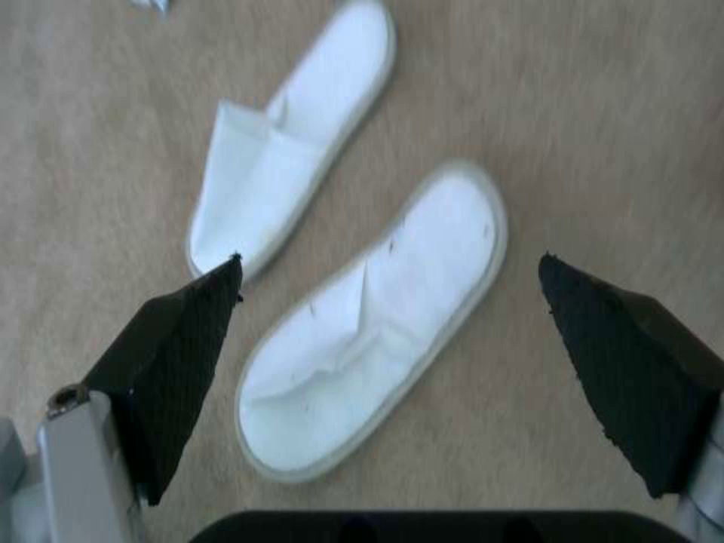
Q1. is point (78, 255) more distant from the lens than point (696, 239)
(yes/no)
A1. Yes

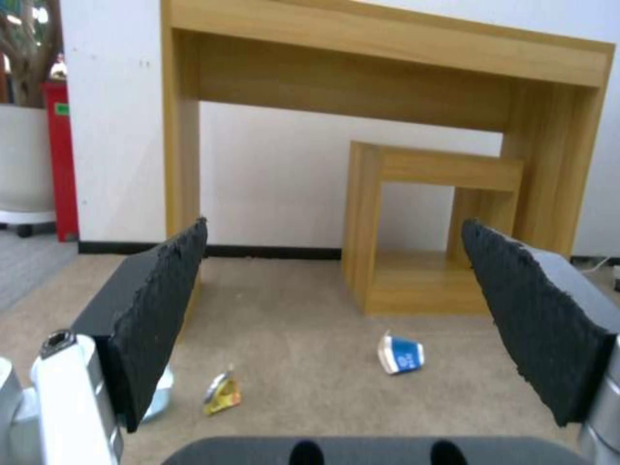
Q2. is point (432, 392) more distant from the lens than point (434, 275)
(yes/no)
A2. No

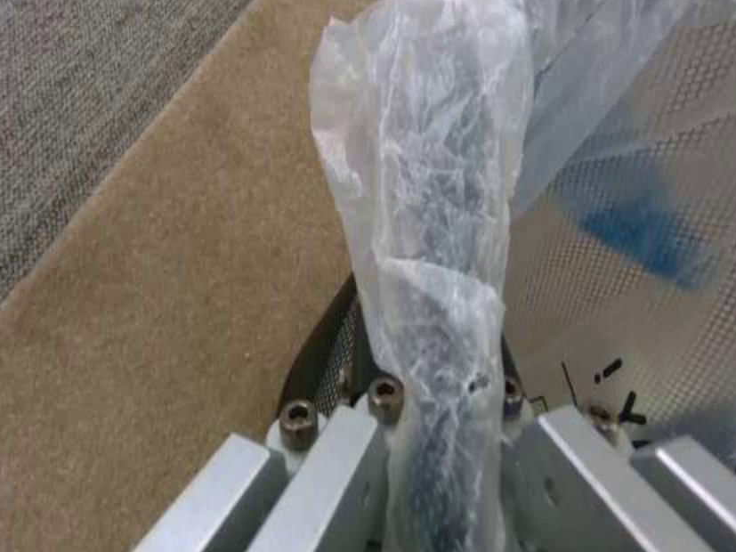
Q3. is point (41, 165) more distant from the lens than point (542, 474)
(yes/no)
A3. Yes

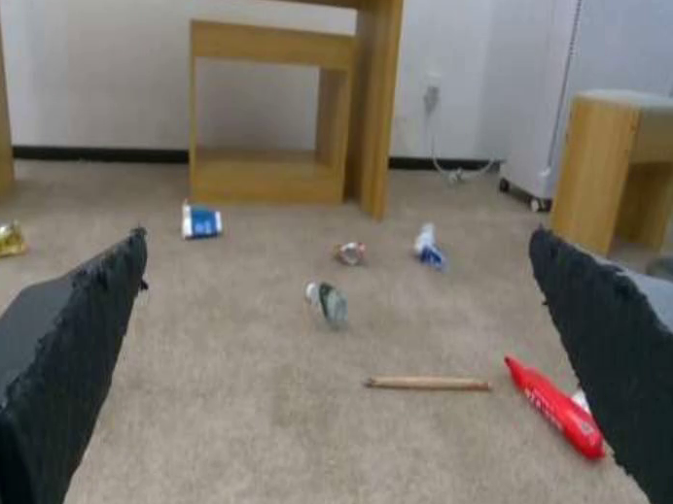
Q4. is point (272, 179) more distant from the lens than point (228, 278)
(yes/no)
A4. Yes

